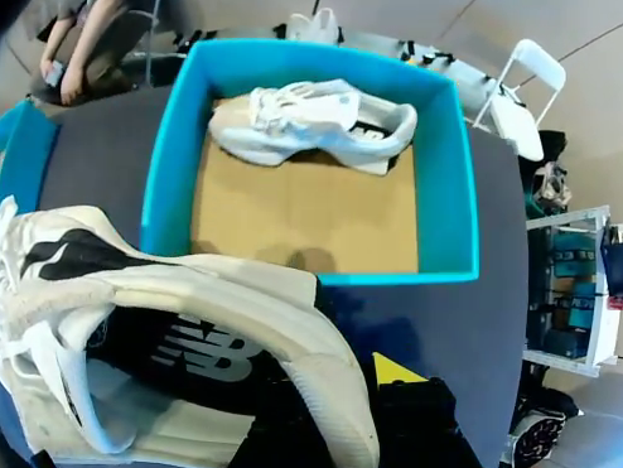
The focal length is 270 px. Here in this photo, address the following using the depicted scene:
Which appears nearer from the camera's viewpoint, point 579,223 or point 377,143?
point 377,143

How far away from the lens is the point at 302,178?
1.302ft

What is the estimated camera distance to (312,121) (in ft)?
0.972

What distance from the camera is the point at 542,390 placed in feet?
2.743

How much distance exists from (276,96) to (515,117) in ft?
4.309

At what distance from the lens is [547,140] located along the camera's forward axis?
1.083m

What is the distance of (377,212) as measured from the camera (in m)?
0.406

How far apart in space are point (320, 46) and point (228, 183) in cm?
23.2

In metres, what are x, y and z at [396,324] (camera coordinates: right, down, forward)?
(0.133, 0.144, 0.388)

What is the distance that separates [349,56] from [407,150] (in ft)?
0.670

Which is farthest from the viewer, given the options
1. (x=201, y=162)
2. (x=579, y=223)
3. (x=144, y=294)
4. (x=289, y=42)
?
(x=579, y=223)

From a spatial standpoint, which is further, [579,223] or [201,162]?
[579,223]

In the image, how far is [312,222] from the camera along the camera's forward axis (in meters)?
0.389

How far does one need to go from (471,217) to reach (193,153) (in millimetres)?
381

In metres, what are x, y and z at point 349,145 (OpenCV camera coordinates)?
(0.046, -0.114, 0.327)

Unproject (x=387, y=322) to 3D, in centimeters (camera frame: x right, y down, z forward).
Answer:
(11.7, 13.8, 38.7)

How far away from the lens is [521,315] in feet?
1.407

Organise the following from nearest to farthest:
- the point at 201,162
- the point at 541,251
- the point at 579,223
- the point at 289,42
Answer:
the point at 289,42
the point at 201,162
the point at 579,223
the point at 541,251

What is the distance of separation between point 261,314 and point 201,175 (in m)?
0.355

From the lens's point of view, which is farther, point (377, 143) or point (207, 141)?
point (207, 141)

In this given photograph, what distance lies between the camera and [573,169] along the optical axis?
49.01 inches

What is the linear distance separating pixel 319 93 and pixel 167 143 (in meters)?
0.198

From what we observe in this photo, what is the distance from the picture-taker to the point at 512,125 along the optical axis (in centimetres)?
94.8
